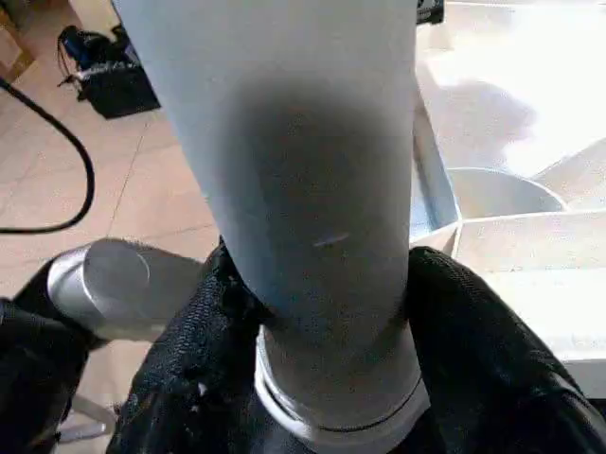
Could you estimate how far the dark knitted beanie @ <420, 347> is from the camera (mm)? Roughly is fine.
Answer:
There isn't a dark knitted beanie in this view.
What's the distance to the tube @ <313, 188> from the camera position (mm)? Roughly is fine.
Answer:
From the lens, the tube @ <313, 188> is about 70 mm away.
